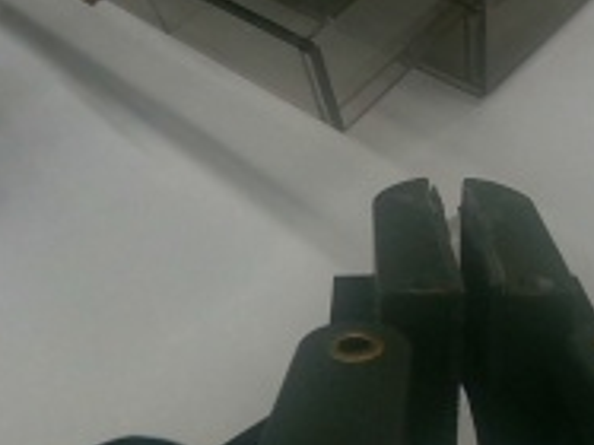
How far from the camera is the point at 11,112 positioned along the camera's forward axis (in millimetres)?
284

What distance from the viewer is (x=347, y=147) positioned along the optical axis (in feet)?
0.77

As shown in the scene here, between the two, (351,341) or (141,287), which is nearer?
(351,341)

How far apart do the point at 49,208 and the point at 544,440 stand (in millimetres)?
203

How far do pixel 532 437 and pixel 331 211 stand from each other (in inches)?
5.61

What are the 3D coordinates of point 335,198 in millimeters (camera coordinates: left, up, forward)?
(-13, 7, 221)

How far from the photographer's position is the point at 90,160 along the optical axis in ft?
0.84

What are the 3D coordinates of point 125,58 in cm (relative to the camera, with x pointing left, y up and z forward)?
(6.7, 6.5, 29.1)

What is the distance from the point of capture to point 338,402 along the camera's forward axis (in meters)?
0.07

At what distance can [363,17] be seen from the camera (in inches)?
7.19

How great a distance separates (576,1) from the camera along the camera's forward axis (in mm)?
248

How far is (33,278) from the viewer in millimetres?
227

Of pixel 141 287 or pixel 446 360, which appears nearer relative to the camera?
pixel 446 360

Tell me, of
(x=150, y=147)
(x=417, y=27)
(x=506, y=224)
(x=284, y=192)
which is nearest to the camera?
(x=506, y=224)

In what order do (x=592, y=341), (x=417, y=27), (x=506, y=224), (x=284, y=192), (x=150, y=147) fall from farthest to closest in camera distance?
1. (x=150, y=147)
2. (x=284, y=192)
3. (x=417, y=27)
4. (x=506, y=224)
5. (x=592, y=341)

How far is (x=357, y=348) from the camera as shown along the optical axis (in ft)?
0.25

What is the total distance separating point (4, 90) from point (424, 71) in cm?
16.8

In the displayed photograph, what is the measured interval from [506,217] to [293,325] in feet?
0.36

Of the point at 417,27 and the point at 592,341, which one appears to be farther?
the point at 417,27

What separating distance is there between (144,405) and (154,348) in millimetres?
17

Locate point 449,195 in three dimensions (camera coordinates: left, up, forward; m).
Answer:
(-0.048, 0.008, 0.212)

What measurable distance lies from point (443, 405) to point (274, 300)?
122mm

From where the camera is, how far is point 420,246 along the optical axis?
0.295ft
